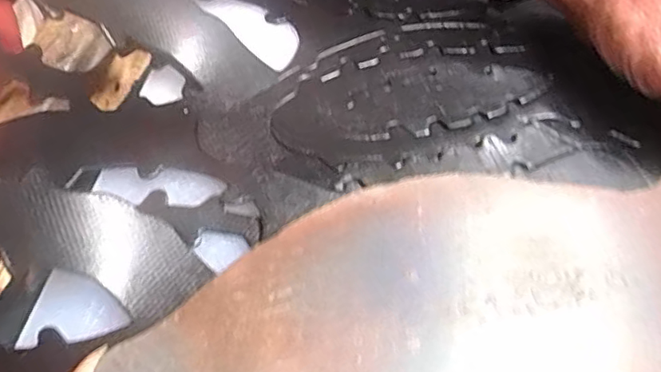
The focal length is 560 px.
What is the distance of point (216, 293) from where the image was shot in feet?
0.634

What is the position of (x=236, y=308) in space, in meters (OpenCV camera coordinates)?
(-0.033, 0.043, 0.191)

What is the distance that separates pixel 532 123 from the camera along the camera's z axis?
281 millimetres

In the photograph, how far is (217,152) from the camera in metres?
0.255

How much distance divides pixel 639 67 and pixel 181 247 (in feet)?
0.720

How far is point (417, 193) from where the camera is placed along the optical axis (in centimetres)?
22.2

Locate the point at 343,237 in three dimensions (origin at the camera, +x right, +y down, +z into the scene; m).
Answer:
(0.004, 0.020, 0.212)

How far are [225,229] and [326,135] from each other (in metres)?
0.068

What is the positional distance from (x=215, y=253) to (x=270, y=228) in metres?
0.025

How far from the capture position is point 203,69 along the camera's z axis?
277mm

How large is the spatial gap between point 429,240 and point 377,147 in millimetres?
68

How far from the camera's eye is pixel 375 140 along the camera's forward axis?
0.270 meters

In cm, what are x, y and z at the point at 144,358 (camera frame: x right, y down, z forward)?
(-6.1, 5.7, 17.9)

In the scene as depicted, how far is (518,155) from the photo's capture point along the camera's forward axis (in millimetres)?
267

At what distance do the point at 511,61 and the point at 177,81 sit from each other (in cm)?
17.4

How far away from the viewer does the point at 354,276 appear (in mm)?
204

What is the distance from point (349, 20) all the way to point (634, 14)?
0.454 feet

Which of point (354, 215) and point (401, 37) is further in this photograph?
point (401, 37)

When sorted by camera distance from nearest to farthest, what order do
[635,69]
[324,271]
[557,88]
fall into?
[324,271] → [635,69] → [557,88]

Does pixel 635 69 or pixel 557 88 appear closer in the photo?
pixel 635 69

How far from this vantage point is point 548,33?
31.6cm

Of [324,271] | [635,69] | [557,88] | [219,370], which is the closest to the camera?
[219,370]
